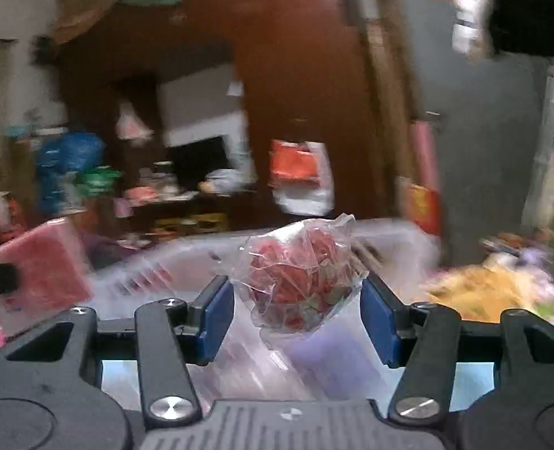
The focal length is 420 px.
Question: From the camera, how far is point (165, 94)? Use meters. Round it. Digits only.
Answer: 3.4

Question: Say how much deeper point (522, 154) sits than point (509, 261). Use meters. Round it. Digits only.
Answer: 0.9

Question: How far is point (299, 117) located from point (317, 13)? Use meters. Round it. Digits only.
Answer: 0.6

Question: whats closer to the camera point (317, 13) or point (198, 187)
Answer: point (317, 13)

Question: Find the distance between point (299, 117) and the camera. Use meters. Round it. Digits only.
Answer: 2.4

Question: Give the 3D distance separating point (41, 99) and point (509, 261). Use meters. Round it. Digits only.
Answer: 3.9

